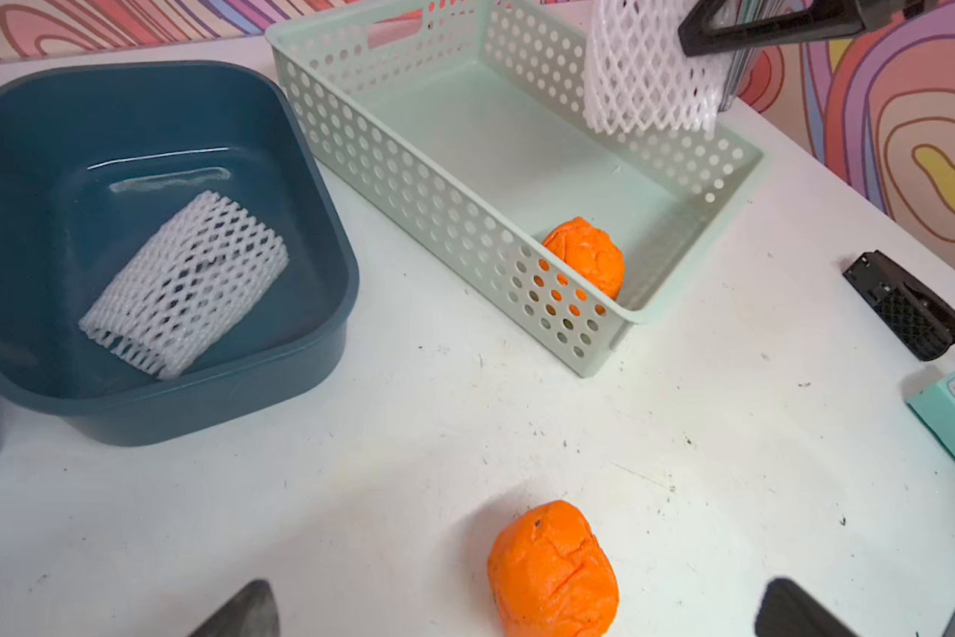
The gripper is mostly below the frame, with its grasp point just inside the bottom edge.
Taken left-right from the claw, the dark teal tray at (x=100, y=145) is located 28.9 cm left.
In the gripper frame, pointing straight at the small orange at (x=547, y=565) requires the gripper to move down.
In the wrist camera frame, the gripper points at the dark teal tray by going up.
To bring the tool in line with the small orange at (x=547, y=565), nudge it right.
